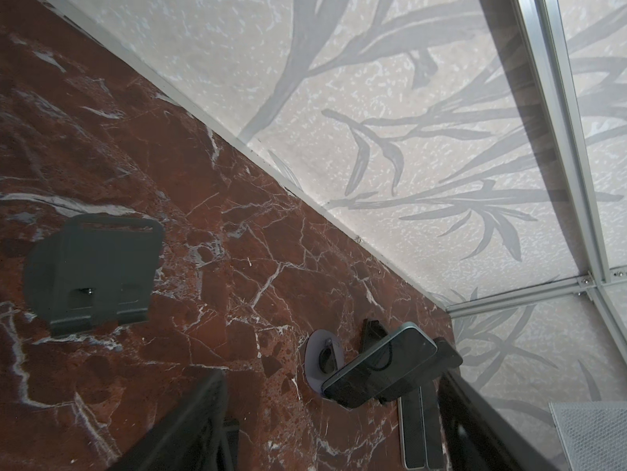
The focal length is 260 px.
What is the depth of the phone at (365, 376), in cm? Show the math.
Physical size ~ 14.6 cm
Edge pixels: (332, 399), (426, 334)
Apparent size = sqrt((426 - 332)**2 + (399 - 334)**2) = 114 px
Distance from the camera = focal length * physical size / apparent size = 260 * 14.6 / 114 = 33.3 cm
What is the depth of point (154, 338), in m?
0.254
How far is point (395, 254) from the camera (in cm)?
68.5
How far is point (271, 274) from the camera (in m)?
0.382
